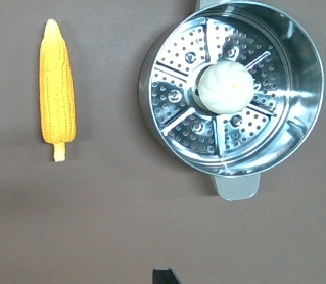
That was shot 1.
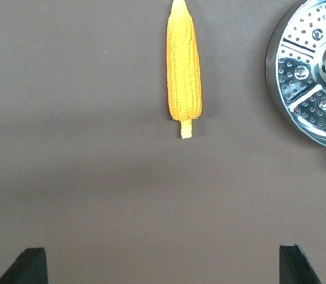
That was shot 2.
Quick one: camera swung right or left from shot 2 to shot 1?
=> Right.
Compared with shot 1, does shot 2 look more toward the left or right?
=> Left.
